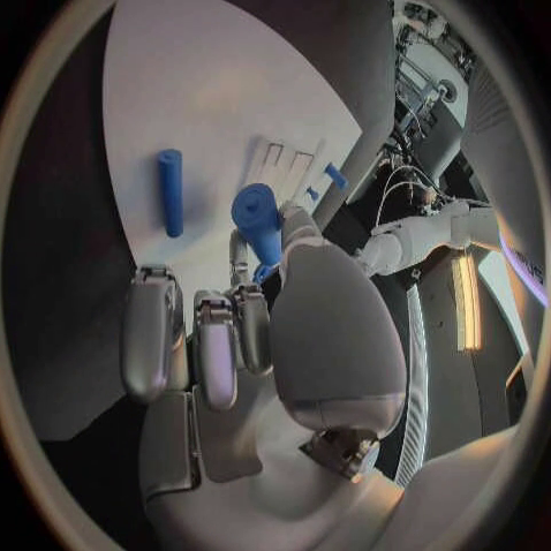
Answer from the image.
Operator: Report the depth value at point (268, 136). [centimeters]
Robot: Roughly 12.2 centimeters.
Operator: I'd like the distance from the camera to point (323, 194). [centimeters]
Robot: I'd say 36.3 centimeters.
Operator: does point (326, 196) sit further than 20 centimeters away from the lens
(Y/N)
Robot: Y
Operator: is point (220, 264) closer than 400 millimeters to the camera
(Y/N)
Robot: Y
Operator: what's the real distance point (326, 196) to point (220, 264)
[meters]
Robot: Straight line: 0.328 meters.
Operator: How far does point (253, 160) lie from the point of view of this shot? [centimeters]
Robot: About 13.0 centimeters from the camera.
